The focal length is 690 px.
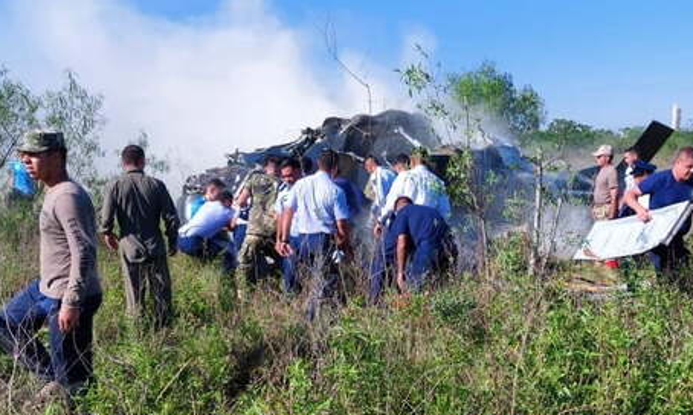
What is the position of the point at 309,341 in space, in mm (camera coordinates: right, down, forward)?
(-224, 805, 4163)

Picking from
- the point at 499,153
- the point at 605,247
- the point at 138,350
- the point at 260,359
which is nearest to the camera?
the point at 138,350

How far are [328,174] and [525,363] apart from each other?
10.6 ft

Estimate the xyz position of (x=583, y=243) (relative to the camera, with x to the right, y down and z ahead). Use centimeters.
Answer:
(188, 28, 537)

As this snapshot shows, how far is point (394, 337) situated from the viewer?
12.1 feet

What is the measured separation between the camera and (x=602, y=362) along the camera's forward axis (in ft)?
9.71

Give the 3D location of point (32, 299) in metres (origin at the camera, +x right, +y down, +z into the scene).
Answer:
(-1.73, 0.51, 3.89)

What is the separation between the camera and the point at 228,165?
37.1ft

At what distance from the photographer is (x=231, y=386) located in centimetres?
411

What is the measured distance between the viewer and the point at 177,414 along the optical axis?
3308 millimetres

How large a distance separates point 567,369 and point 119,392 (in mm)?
2034

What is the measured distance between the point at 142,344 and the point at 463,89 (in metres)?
3.17

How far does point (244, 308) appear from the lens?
5411 mm

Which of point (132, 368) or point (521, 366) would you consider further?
point (132, 368)

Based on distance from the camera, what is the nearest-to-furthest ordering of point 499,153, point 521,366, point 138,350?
point 521,366
point 138,350
point 499,153

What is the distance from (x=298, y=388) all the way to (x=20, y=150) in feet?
6.44

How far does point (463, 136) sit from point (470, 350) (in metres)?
2.15

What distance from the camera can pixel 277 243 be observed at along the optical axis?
20.4 feet

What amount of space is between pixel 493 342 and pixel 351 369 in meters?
1.07

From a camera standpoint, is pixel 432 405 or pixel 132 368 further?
pixel 132 368

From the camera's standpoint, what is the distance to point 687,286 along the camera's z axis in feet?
17.6

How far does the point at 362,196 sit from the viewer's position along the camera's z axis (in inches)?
323

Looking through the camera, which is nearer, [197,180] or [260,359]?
[260,359]
